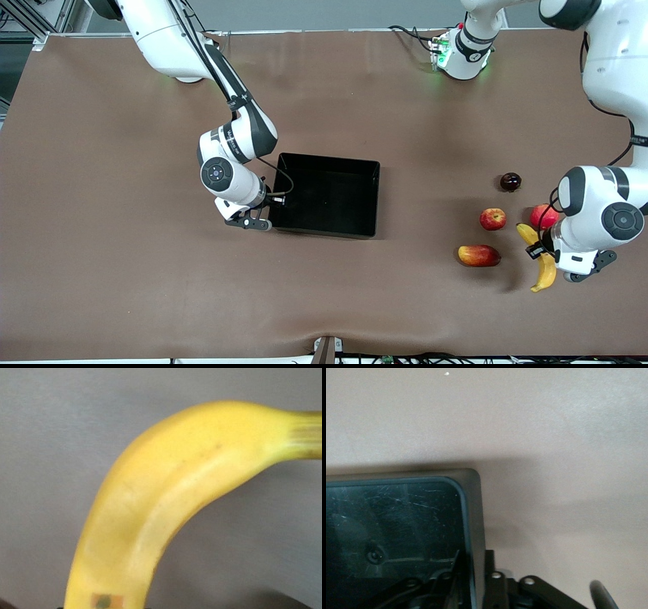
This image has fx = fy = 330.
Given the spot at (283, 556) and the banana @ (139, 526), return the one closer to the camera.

The banana @ (139, 526) is in front.

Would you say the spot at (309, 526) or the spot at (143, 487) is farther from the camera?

The spot at (309, 526) is further away.

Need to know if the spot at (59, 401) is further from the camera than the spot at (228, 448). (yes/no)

Yes.

